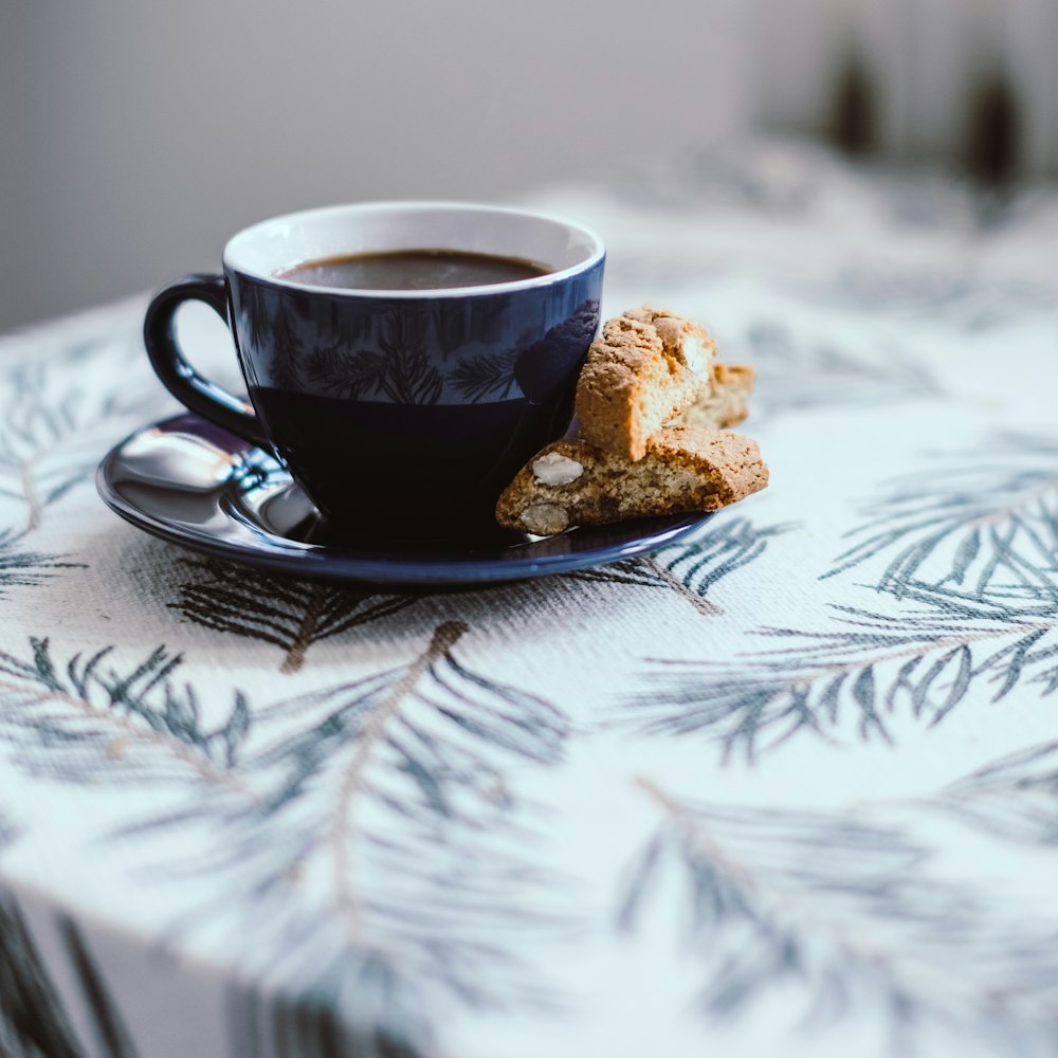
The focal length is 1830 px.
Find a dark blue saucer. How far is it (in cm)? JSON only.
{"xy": [291, 532], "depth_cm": 44.0}
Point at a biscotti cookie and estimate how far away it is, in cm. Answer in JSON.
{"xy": [630, 482], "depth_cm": 42.9}
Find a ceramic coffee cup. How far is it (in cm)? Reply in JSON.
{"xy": [395, 358], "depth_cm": 41.6}
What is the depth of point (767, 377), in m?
0.609
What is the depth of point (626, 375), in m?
0.423
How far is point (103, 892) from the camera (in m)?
0.329
